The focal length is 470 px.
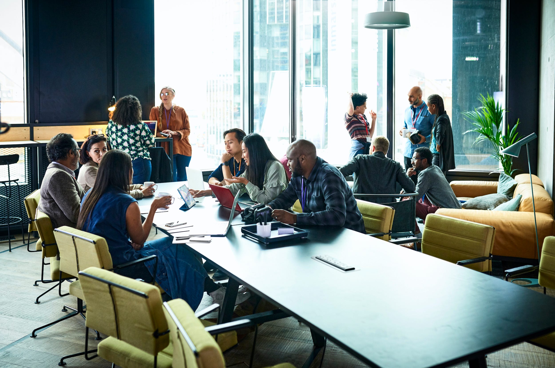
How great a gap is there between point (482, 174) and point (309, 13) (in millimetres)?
4043

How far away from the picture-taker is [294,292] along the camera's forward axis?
1935mm

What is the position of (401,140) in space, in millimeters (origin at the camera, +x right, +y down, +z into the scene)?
(2143, -761, 8203)

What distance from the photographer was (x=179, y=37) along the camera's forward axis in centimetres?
807

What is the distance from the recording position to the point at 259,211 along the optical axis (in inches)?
119

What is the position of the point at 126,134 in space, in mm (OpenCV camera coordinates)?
(-1799, -586, 5633)

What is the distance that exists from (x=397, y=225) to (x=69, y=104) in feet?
16.8

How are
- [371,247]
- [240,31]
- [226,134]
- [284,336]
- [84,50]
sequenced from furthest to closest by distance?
[240,31], [84,50], [226,134], [284,336], [371,247]

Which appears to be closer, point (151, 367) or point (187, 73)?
point (151, 367)

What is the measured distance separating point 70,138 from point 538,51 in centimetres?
648

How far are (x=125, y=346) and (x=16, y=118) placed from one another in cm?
569

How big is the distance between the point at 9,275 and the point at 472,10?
7338 millimetres

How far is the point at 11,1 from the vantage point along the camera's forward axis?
6.52 m

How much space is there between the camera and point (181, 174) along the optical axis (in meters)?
7.52

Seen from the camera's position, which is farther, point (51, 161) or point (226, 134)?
point (226, 134)

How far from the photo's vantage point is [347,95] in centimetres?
778

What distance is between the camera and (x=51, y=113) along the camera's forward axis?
6.87m

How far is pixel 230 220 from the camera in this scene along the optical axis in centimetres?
300

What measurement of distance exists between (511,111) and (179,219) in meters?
5.80

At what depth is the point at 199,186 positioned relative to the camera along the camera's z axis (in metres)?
4.35

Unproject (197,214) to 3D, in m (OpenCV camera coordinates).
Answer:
(-0.61, 0.23, 3.60)

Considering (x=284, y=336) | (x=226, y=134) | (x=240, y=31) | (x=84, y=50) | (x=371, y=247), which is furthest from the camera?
(x=240, y=31)

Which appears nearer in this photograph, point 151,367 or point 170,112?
point 151,367
